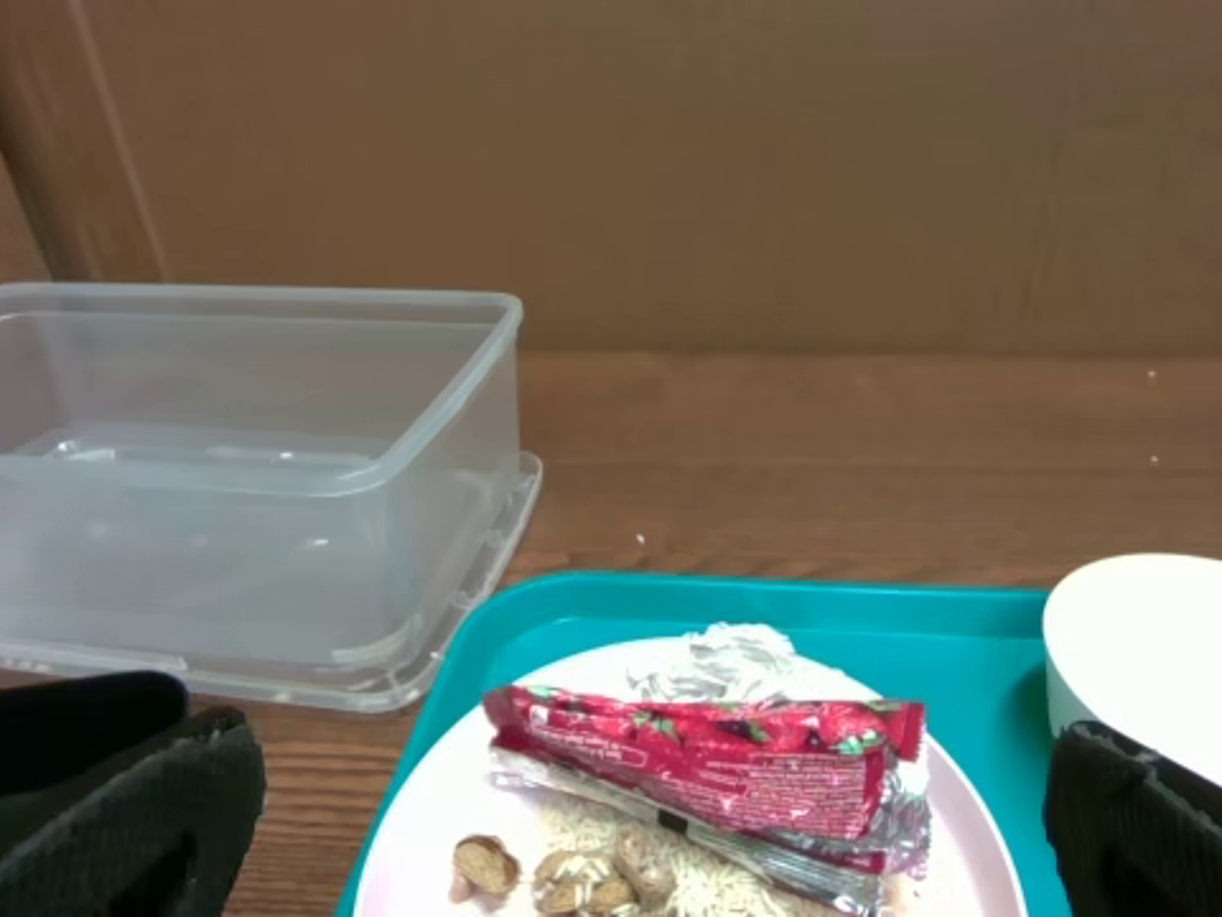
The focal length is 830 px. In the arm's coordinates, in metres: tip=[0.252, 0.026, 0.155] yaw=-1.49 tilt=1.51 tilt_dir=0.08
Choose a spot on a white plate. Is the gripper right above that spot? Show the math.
White plate: at (446, 806)
Spot straight below the gripper: below the picture
Offset right in the picture ≈ -0.070 m
Offset up in the picture ≈ 0.109 m
Picture right, in the arm's axes = (cos(yaw), sin(yaw)) = (cos(-1.49), sin(-1.49)) = (0.081, -0.997)
Picture up, in the arm's axes = (-sin(yaw), cos(yaw)) = (0.997, 0.081)
Move = offset right × picture right + offset up × picture up = -0.070 × (0.081, -0.997) + 0.109 × (0.997, 0.081) = (0.103, 0.079) m
Target = tip + move = (0.252, 0.026) + (0.103, 0.079) = (0.355, 0.105) m
Length of the move = √(0.103² + 0.079²) = 0.130 m
Lined up (within 0.02 m)? 0.130 ≥ 0.02, so no
